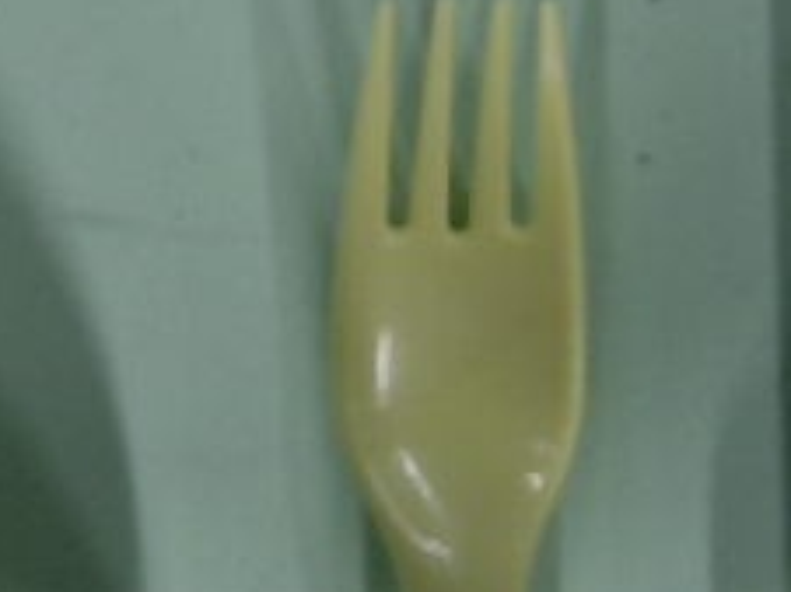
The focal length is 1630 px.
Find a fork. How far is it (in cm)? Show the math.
Location: (460, 355)
Endpoints: (362, 485), (561, 485)
Size in pixels = 561 - 362 = 199 px
Physical size ≈ 2.0 cm
Depth = focal length * physical size / size in pixels = 1630 * 2.0 / 199 = 16.4 cm
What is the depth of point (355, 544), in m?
0.17
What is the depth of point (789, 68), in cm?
16.1
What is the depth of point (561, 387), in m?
0.16
